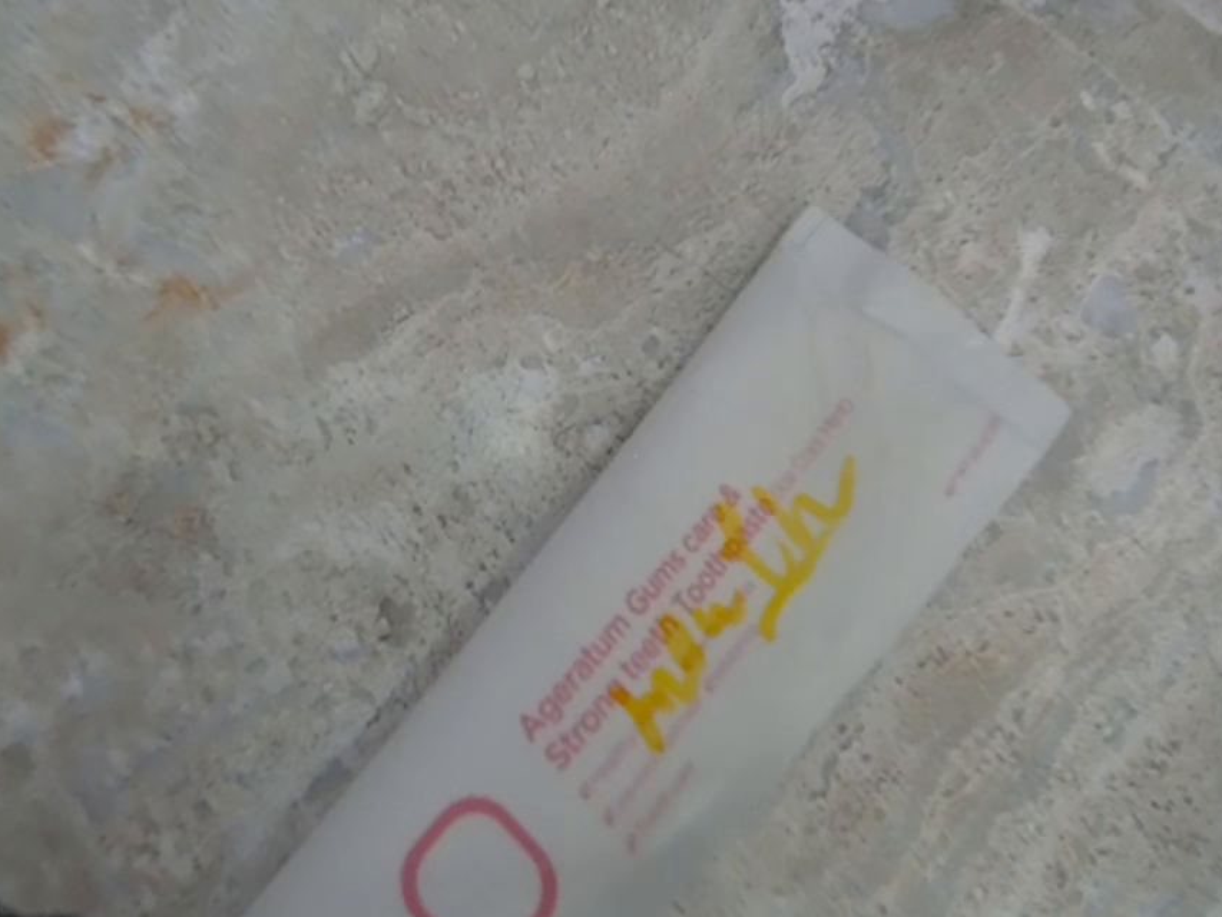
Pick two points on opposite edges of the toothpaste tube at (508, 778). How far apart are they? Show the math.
Real span ≈ 4.1 cm
Endpoints: (417, 703), (664, 907)
Span in the image = √((664 - 417)² + (907 - 703)²) = 320 px
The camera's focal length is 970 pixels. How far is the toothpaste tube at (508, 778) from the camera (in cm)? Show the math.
Depth = focal length × real span / span in the image = 970 × 4.1 / 320 = 12.4 cm
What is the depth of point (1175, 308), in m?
0.17
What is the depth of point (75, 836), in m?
0.12
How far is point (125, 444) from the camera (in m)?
0.13
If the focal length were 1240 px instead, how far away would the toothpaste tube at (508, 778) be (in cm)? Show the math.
Depth = focal length × real span / span in the image = 1240 × 4.1 / 320 = 15.9 cm
